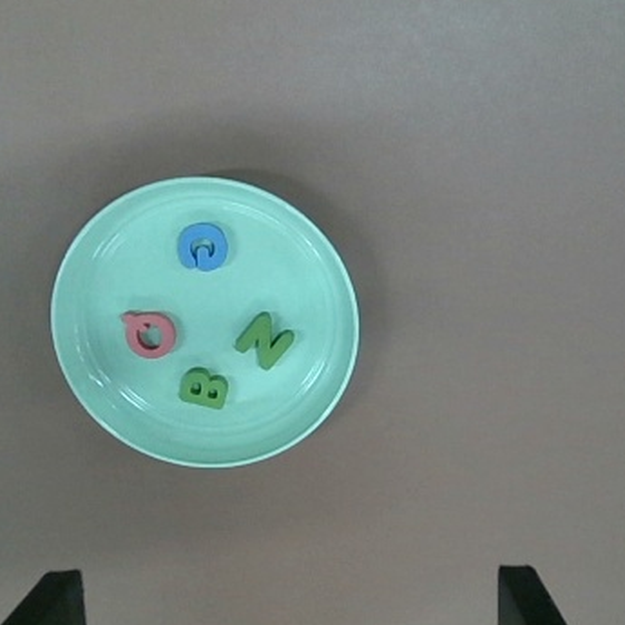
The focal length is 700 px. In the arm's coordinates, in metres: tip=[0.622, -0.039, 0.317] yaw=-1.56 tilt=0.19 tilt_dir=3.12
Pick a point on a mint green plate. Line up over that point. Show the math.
Mint green plate: pixel (283, 269)
Spot straight below the gripper: (318, 275)
Error right in the picture ≈ -0.023 m
Error up in the picture ≈ 0.004 m
Picture right, in the arm's axes = (cos(yaw), sin(yaw)) = (cos(-1.56), sin(-1.56)) = (0.011, -1.000)
Picture up, in the arm's axes = (-sin(yaw), cos(yaw)) = (1.000, 0.011)
Move = error right × picture right + error up × picture up = -0.023 × (0.011, -1.000) + 0.004 × (1.000, 0.011) = (0.004, 0.023) m
Goal = tip + move = (0.622, -0.039) + (0.004, 0.023) = (0.626, -0.016) m
Distance to move = √(0.004² + 0.023²) = 0.023 m
Lined up to begin with (within 0.02 m)? 0.023 ≥ 0.02, so no
